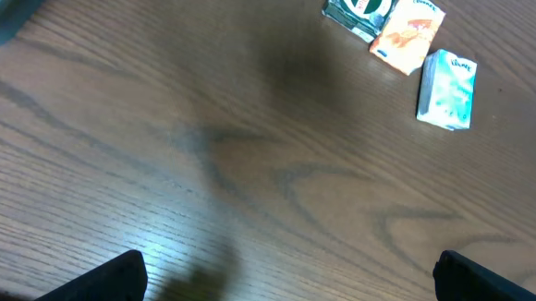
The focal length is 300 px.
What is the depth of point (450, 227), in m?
0.332
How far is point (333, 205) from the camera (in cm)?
29.8
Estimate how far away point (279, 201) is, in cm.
28.4
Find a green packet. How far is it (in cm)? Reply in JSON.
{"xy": [360, 13], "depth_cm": 29.2}
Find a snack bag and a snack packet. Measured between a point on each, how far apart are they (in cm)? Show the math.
Snack bag: at (401, 45), depth ≈ 29.7 cm
Snack packet: at (444, 107), depth ≈ 30.6 cm
Gap across the image ≈ 7.7 cm
Depth gap = 30.6 − 29.7 = 0.9 cm
Total distance = √(gap across the image² + depth gap²) = √(7.7² + 0.9²) = 7.8 cm
